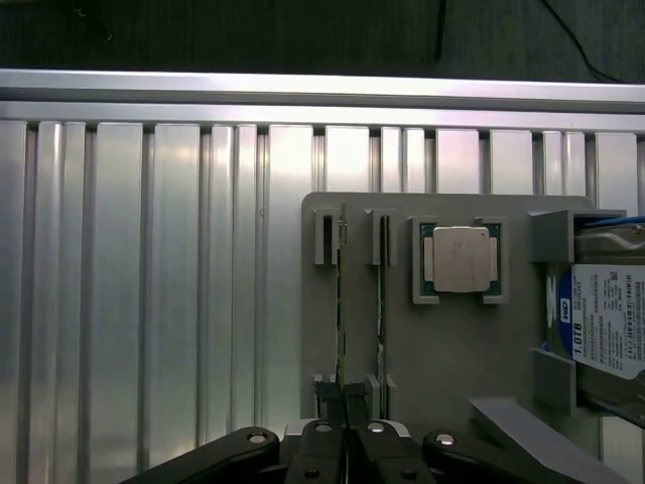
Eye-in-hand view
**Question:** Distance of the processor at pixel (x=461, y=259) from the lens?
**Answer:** 10.2 inches.

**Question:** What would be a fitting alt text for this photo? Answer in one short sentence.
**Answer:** A gripper reaches over a grey tray of computer parts on a ribbed metal surface.

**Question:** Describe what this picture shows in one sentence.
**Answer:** Seen from above, a black gripper is at the lower edge of a grey holder with a processor, thin upright boards and a hard drive, set on a ribbed silver metal surface.

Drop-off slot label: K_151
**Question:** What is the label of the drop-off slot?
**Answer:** K_151

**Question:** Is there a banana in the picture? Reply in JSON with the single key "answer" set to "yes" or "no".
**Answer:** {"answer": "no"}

